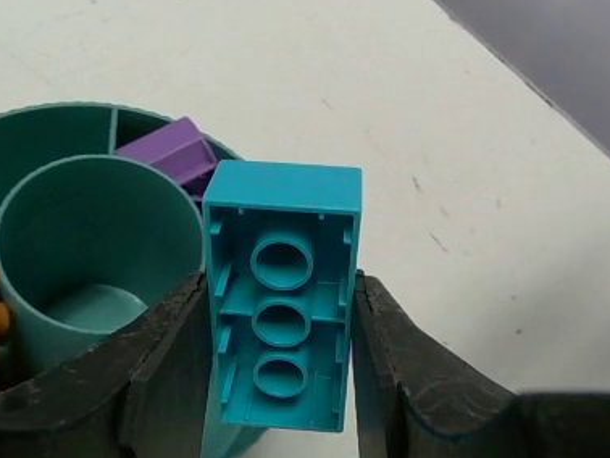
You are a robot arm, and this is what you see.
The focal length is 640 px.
The z-distance from the camera to the spot at pixel (94, 92) is thirty-seven centimetres.
The spot at pixel (70, 441) and the spot at pixel (100, 36) are thirty-seven centimetres apart.
The Euclidean distance from the spot at pixel (507, 342) to the spot at pixel (207, 226) measures twenty-eight centimetres.
The camera sees the spot at pixel (397, 313) at a depth of twelve centimetres.
The direct distance between the spot at pixel (94, 92) and the spot at pixel (397, 313) works out to thirty centimetres.
The camera's distance to the spot at pixel (207, 226) comes out to thirteen centimetres.
